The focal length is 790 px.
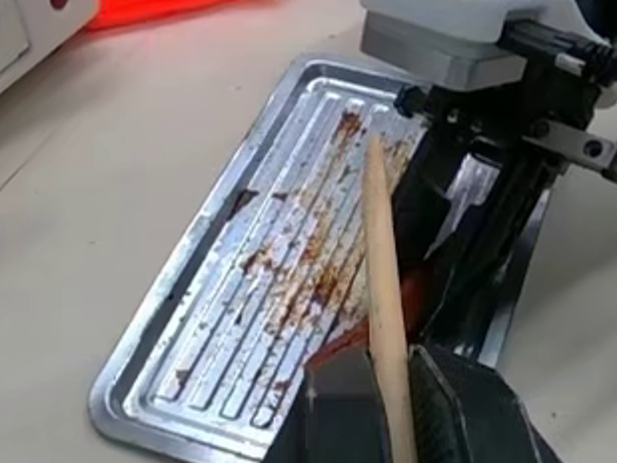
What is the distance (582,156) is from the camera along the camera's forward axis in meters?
0.250

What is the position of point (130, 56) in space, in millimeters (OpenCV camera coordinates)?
(-96, -93, 438)

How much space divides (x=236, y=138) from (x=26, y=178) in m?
0.099

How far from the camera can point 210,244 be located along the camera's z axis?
33.1 cm

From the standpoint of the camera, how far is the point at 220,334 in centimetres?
29.8

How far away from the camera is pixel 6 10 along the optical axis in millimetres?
367

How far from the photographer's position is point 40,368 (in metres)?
0.294

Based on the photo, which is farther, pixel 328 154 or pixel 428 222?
pixel 328 154

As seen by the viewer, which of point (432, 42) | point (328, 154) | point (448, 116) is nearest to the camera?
point (432, 42)

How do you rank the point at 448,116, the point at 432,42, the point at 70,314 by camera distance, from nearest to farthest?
1. the point at 432,42
2. the point at 448,116
3. the point at 70,314

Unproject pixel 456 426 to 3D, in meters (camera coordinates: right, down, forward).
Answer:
(0.014, 0.018, 0.071)

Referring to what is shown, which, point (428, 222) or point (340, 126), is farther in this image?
point (340, 126)

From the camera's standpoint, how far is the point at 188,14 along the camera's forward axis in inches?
18.32

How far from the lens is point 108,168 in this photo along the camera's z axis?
0.374m

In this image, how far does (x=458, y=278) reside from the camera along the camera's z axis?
277mm

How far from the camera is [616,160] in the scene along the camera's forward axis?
0.246 meters

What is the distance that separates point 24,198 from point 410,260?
0.608ft

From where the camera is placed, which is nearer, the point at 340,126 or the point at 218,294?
the point at 218,294

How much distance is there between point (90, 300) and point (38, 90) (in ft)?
0.503

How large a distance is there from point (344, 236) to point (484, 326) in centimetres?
7.4

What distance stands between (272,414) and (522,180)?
0.387 feet

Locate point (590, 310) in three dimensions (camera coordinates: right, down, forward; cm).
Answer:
(10.7, 3.0, 29.3)

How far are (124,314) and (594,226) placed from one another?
19.5 centimetres
